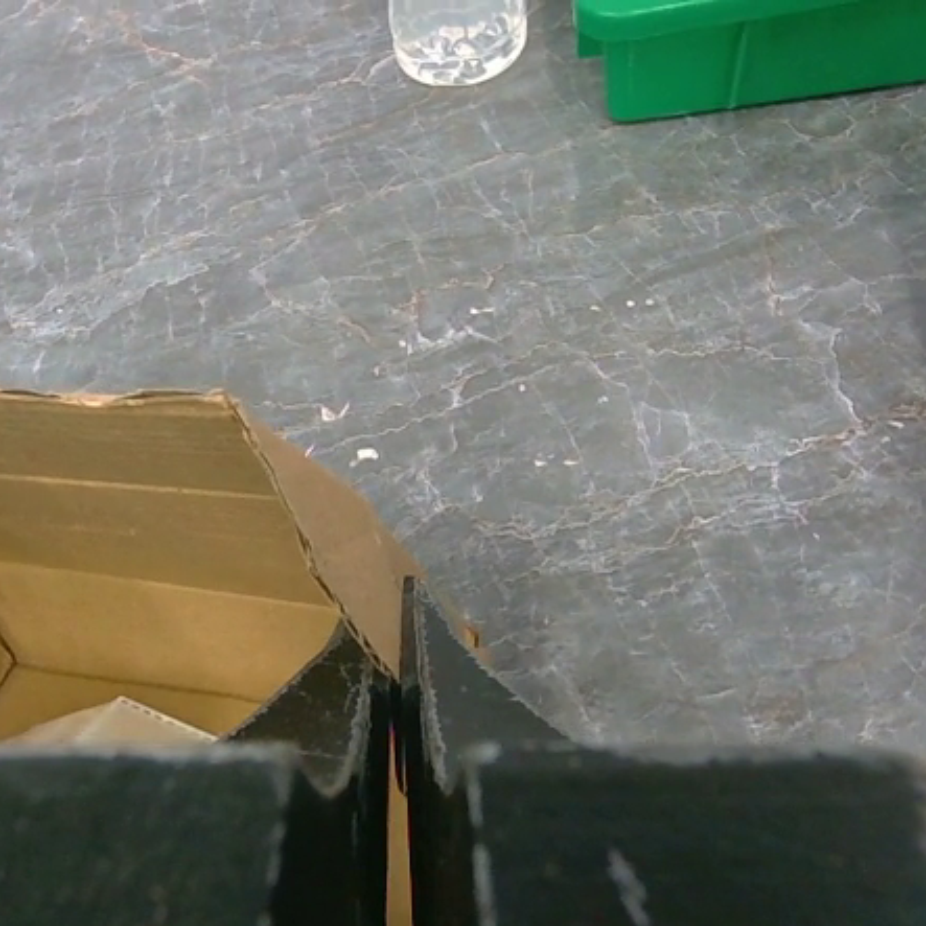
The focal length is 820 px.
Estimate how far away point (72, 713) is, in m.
0.276
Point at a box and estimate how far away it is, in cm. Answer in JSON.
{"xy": [684, 57], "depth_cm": 32.2}
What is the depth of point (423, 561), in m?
0.283
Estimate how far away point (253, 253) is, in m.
0.366
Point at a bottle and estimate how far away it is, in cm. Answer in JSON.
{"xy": [450, 42], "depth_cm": 37.6}
